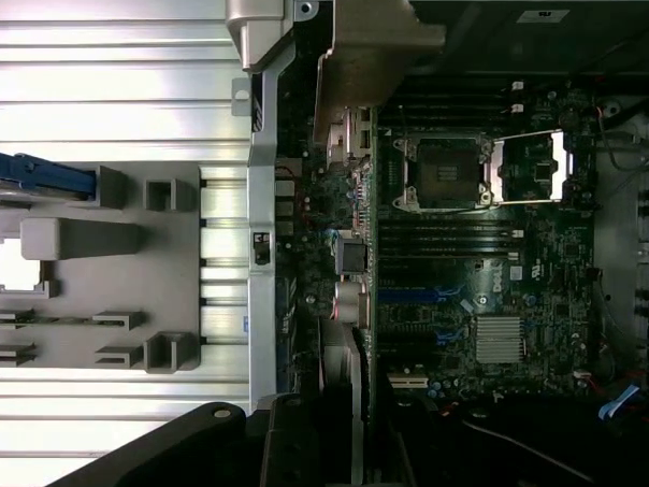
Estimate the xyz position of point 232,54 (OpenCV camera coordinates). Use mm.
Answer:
(-91, -188, 418)

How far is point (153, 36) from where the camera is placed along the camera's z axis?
41.9 centimetres

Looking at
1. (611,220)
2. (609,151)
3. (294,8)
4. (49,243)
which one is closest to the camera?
(294,8)

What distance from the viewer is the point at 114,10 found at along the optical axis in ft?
1.374

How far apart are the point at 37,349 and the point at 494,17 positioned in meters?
0.503

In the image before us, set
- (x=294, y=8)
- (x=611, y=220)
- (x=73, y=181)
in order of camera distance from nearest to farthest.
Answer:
(x=294, y=8), (x=73, y=181), (x=611, y=220)

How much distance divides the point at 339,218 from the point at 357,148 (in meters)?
0.274

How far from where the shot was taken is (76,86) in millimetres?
421

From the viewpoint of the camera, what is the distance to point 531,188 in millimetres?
405

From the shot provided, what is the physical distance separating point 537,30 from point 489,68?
7.3 cm

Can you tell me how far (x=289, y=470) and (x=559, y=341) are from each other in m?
0.411

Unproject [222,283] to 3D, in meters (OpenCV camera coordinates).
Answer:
(-0.103, 0.040, 0.425)

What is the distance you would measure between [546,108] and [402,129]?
0.456 ft

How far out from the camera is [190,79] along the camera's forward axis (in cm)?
42.0

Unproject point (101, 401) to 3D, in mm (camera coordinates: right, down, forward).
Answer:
(-231, 164, 429)

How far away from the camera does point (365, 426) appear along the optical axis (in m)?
0.114

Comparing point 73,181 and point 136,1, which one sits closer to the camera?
point 73,181

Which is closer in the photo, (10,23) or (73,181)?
(73,181)

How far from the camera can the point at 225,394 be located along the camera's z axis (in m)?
0.427

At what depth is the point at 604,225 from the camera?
0.415 m

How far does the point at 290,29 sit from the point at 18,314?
0.369m

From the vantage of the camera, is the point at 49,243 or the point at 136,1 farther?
the point at 136,1

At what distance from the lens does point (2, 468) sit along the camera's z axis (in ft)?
1.416
